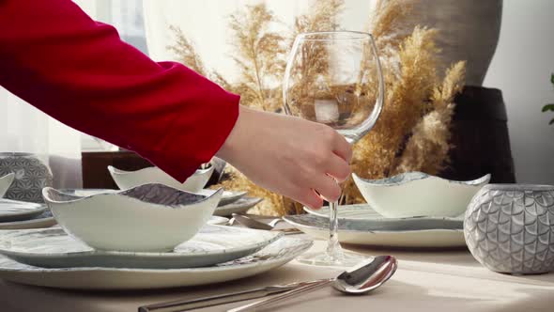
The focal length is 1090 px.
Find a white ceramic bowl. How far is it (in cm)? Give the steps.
Location: (132, 216)
Edge pixels: (55, 218), (209, 216)
Apparent size = √((209 − 55)² + (218 − 216)²) = 154 px
Real size ≈ 13.3 cm
Distance from the camera = focal length × real size ÷ apparent size = 1090 × 13.3 ÷ 154 = 94.1 cm
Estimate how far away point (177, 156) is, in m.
0.901
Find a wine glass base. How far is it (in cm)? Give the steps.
Location: (330, 260)
Edge pixels: (296, 258), (369, 257)
Apparent size = √((369 − 296)² + (258 − 257)²) = 73 px
Real size ≈ 7.1 cm
Distance from the camera = focal length × real size ÷ apparent size = 1090 × 7.1 ÷ 73 = 106.0 cm
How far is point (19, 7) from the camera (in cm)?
87.7
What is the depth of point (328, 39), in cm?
106.9
